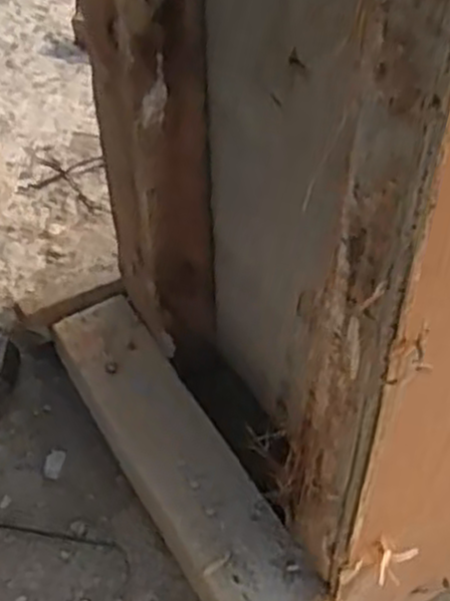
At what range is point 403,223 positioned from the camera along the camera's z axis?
23.6 cm

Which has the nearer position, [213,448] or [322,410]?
[322,410]

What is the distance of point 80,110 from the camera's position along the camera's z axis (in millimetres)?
796

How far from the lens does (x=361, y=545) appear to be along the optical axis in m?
0.39

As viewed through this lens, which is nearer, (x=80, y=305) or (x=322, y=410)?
(x=322, y=410)

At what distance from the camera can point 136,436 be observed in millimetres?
493

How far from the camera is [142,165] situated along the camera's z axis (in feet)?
1.39

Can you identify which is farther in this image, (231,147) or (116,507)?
(116,507)

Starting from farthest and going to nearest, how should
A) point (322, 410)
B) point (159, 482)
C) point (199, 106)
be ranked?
point (159, 482), point (199, 106), point (322, 410)

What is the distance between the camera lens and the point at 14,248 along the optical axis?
666 millimetres

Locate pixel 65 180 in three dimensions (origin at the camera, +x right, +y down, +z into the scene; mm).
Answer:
(-146, -110, 717)

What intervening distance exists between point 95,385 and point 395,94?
0.36 metres

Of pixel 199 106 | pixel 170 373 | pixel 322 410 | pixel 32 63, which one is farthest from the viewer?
pixel 32 63

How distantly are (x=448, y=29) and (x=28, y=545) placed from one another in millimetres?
419

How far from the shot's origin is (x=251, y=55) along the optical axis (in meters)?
0.35

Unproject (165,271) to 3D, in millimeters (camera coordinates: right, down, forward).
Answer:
(-37, -18, 489)

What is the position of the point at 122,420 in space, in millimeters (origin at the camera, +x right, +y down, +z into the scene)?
(-65, 76, 510)

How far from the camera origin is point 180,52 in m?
0.38

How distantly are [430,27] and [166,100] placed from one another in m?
0.22

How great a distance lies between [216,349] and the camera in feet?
1.74

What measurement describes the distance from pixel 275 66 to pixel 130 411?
0.25 m

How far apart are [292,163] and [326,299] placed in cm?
8.3

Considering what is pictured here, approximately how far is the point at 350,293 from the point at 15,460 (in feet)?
1.11
